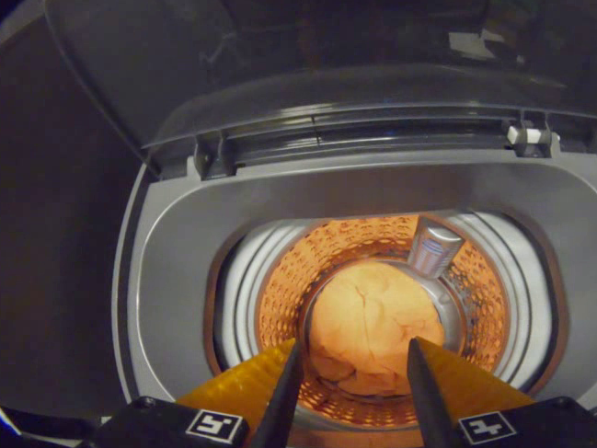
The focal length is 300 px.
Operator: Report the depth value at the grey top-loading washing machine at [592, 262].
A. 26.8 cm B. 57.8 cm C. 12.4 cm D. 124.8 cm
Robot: C
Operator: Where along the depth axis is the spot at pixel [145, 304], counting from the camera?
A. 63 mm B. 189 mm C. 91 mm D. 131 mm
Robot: B
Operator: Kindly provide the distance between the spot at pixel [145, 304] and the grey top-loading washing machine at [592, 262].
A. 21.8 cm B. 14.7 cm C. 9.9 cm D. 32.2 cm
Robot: D
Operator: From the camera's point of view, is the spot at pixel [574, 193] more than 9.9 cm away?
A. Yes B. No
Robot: A
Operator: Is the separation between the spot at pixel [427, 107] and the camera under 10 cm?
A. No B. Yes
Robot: A
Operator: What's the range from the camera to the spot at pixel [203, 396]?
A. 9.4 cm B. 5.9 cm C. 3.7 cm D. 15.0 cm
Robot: A
